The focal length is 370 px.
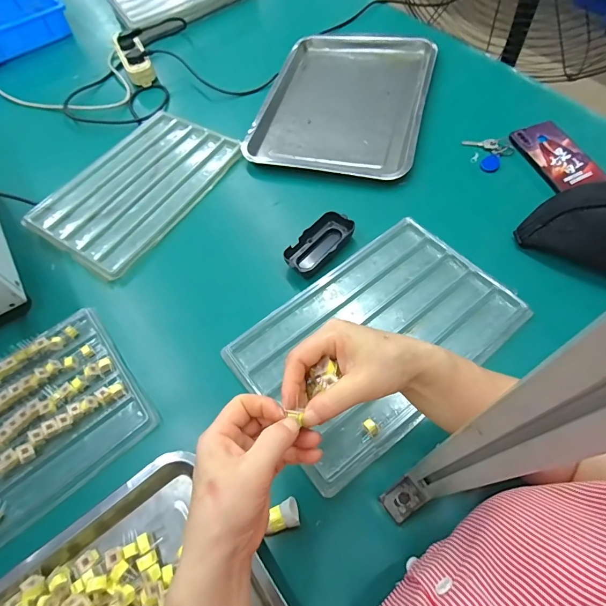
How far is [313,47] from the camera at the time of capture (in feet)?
2.545

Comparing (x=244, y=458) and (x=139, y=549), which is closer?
(x=244, y=458)

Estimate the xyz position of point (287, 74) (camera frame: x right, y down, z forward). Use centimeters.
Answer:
(-3.2, -45.6, 74.8)

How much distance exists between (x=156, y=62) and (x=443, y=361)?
85.0cm

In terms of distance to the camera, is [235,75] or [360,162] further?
[235,75]

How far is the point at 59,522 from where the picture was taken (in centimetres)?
47.6

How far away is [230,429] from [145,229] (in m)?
0.420

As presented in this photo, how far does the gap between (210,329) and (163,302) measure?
0.093 meters

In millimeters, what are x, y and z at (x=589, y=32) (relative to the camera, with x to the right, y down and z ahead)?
(530, -500, 692)

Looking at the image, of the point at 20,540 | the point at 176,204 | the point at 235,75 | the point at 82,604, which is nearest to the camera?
the point at 82,604

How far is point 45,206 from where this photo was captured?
611mm

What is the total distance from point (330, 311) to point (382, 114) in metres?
0.404

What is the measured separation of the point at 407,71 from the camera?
0.707 m

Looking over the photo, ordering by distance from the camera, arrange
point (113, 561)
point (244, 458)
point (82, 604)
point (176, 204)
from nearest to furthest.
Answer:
1. point (244, 458)
2. point (82, 604)
3. point (113, 561)
4. point (176, 204)

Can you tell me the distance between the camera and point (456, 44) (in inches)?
27.95

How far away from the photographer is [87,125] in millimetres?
735

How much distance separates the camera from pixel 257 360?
1.501 feet

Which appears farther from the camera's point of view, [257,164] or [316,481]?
[257,164]

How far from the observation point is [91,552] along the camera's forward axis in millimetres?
363

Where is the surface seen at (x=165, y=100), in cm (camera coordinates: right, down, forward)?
(-28.3, -41.8, 77.2)

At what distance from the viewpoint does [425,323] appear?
0.463 m

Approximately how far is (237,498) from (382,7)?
99.8cm

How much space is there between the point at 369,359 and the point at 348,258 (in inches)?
10.81
